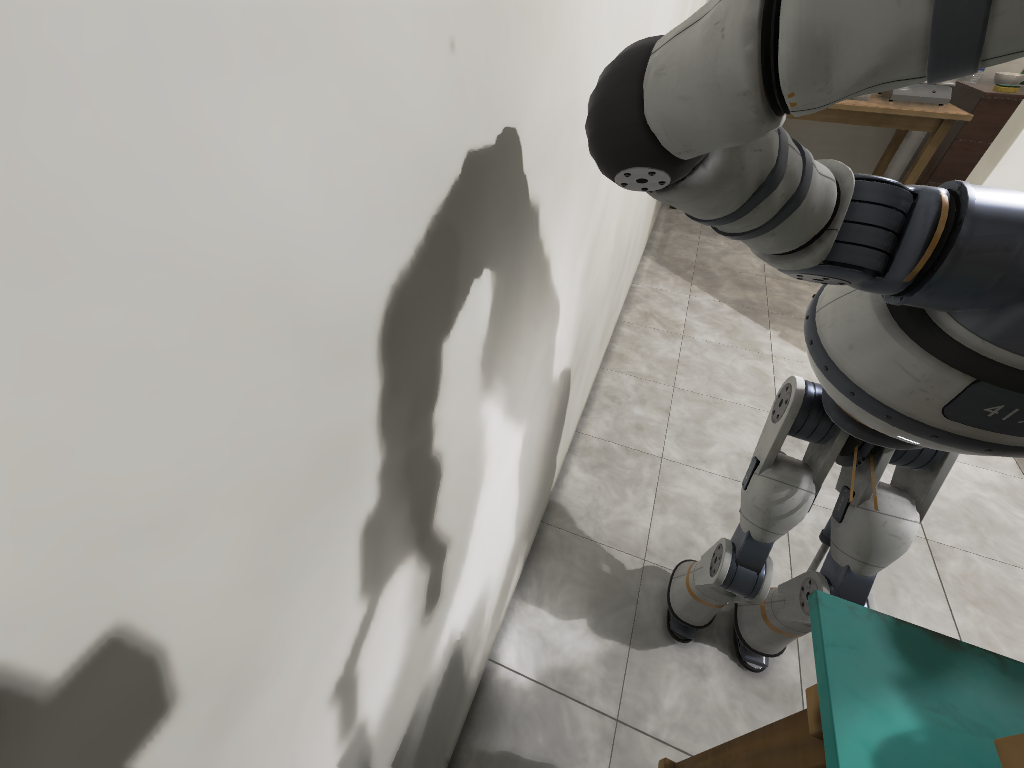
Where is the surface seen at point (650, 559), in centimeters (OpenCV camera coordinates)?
(40.5, 51.3, 123.7)

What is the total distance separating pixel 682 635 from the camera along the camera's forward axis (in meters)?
1.072

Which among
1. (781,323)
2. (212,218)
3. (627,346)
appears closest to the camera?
(212,218)

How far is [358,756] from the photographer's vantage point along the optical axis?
0.390m

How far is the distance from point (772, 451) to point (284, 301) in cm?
79.8

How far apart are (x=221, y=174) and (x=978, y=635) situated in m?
1.790

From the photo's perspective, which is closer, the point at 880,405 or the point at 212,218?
the point at 212,218

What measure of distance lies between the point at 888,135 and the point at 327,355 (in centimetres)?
439.2

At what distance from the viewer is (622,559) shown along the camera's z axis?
123.5cm

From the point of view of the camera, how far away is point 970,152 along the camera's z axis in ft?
8.621

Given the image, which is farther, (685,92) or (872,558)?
(872,558)

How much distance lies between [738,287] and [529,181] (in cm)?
240.1

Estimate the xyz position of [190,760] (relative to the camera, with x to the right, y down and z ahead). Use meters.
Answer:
(-0.146, 0.171, 0.193)

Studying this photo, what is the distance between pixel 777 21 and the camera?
0.622 feet

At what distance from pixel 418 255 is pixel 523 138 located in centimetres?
18.0

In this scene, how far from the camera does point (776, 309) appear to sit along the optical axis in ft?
7.369

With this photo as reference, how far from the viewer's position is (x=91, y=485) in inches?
4.92

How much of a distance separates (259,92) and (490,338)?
11.44 inches

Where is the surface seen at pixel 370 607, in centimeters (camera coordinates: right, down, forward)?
(-11.0, 17.3, 32.8)

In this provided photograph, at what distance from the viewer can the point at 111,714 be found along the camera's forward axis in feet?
0.493

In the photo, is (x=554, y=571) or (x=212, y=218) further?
(x=554, y=571)

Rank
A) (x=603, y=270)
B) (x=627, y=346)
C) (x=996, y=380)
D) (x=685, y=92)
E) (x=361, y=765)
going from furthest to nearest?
(x=627, y=346) > (x=603, y=270) > (x=996, y=380) > (x=361, y=765) > (x=685, y=92)

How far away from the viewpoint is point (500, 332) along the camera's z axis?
0.443 metres
